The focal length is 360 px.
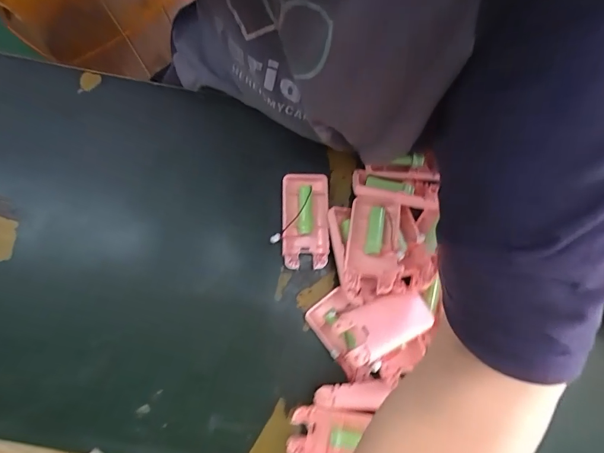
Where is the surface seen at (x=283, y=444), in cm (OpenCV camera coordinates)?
(-1.7, 20.4, 34.0)

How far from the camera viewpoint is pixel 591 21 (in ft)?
0.447

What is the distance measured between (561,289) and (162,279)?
34.3 centimetres

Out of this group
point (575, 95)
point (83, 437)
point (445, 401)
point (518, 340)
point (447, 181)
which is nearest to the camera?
point (575, 95)

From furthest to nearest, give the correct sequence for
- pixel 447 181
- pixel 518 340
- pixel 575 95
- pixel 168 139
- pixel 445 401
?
1. pixel 168 139
2. pixel 447 181
3. pixel 445 401
4. pixel 518 340
5. pixel 575 95

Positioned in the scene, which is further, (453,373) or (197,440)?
(197,440)

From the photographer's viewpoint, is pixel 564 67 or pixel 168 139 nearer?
pixel 564 67

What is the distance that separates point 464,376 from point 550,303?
6.0 centimetres

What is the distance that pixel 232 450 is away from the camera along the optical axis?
13.26 inches

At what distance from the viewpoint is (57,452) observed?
0.323 metres

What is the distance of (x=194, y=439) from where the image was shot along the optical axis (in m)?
0.335

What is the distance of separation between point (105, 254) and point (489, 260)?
0.352 meters

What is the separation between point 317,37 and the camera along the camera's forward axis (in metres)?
0.243

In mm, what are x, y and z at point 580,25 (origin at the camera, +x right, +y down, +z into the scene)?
(107, -77, 139)

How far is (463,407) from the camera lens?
19.2 centimetres

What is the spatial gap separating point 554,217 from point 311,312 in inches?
9.18

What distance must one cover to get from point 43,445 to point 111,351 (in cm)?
9.4

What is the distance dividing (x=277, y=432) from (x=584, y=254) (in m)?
0.296

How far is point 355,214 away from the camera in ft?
1.169

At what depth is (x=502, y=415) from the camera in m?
0.181

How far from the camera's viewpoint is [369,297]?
343 mm

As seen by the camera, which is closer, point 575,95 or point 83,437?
point 575,95

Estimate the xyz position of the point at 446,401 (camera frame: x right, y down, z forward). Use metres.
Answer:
(0.079, 0.096, 0.199)
